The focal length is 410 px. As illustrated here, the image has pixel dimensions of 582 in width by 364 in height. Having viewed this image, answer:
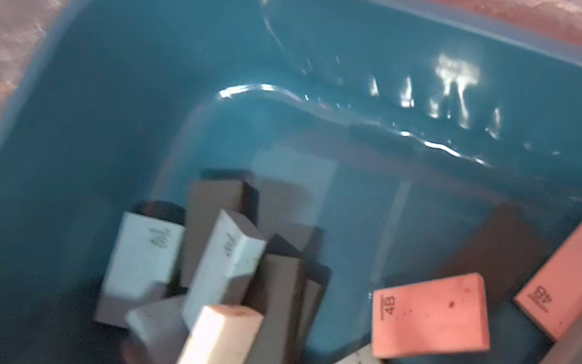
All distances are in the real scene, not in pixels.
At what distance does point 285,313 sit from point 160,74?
0.107 meters

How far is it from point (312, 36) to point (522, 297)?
0.124 meters

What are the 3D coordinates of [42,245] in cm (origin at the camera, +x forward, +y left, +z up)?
(17.9, 8.8, -2.4)

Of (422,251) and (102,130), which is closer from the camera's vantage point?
(422,251)

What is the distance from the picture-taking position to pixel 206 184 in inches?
7.82

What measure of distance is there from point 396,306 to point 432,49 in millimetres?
88

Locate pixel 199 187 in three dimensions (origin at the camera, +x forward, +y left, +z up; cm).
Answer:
(19.9, 3.8, -0.4)

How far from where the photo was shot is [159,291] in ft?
0.626

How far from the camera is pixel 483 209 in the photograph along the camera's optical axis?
161mm

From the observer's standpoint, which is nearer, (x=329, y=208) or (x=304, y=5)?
(x=304, y=5)

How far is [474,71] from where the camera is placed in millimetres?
133

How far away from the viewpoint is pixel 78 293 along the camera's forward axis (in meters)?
0.192

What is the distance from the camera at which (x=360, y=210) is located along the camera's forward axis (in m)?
0.180

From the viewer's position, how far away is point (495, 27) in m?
0.118

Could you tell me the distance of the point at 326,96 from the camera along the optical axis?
19.4 centimetres

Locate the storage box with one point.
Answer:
(77,94)

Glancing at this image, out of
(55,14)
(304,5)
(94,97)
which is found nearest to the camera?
(304,5)

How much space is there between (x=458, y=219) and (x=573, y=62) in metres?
0.074
